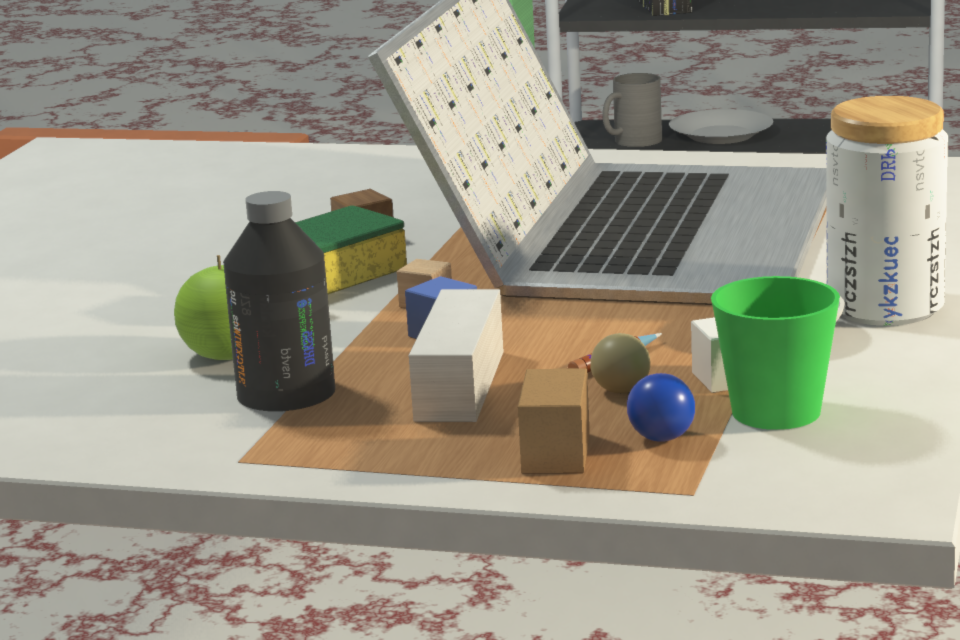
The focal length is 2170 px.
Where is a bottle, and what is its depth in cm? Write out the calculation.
Position in the image: (278, 310)
Opposite edges: (267, 191), (288, 410)
Span in pixels = sqrt((288 - 267)**2 + (410 - 191)**2) = 220 px
Actual span ~ 14.6 cm
Distance from the camera = focal length * actual span / span in pixels = 2170 * 14.6 / 220 = 144.0 cm
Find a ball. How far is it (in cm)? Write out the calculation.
Position in the image: (619, 362)
Opposite edges: (597, 382), (640, 342)
Span in pixels = sqrt((640 - 597)**2 + (382 - 342)**2) = 59 px
Actual span ~ 3.9 cm
Distance from the camera = focal length * actual span / span in pixels = 2170 * 3.9 / 59 = 143.4 cm
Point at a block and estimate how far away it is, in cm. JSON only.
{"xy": [456, 356], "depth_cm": 139.2}
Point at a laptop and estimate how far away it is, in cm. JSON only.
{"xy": [571, 199], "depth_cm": 181.4}
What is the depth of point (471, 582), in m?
2.61
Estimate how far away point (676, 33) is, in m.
5.29
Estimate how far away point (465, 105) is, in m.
1.70
